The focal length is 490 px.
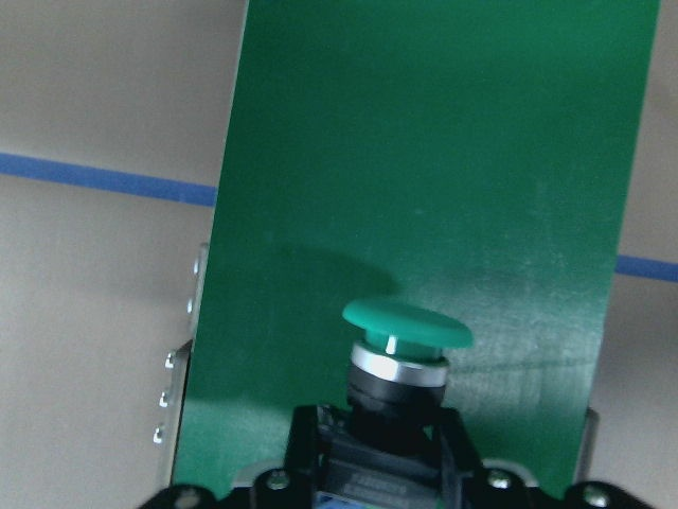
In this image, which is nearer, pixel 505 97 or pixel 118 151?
pixel 505 97

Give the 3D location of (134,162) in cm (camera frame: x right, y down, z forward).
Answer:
(-10.3, -4.5, 24.1)

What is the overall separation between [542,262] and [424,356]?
2.75 inches

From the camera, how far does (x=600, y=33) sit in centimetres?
17.8

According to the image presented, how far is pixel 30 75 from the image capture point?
0.772 ft

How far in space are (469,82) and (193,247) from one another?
0.15 metres

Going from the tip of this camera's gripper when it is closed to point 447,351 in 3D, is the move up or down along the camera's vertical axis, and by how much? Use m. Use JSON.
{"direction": "up", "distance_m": 0.023}

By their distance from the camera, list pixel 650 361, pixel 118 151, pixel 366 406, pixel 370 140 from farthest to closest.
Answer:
pixel 650 361 → pixel 118 151 → pixel 370 140 → pixel 366 406

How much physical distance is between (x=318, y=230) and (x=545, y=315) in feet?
0.29

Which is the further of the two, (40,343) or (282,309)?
(40,343)

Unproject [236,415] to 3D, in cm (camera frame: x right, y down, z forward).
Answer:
(-3.9, 5.8, 17.7)

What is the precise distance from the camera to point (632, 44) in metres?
0.18

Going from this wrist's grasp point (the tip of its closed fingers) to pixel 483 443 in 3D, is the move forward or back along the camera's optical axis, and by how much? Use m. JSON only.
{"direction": "forward", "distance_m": 0.023}

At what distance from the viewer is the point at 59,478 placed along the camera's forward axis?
246 millimetres

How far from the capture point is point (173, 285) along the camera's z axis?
245mm

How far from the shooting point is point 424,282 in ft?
0.59

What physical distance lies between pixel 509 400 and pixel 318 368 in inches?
2.85

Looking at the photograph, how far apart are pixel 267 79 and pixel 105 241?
0.13m

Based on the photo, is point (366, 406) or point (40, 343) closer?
point (366, 406)

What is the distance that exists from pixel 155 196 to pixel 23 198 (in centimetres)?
6.3

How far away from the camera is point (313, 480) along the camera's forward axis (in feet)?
0.39

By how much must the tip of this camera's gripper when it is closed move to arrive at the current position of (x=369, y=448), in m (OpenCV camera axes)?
(-0.005, -0.005, -0.026)

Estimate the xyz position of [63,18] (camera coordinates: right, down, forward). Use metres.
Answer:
(-0.135, -0.113, 0.235)

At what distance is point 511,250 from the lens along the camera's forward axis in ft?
0.59

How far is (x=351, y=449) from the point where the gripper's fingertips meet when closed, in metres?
0.03

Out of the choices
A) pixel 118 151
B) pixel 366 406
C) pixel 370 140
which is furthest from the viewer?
pixel 118 151

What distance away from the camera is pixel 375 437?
13.6 centimetres
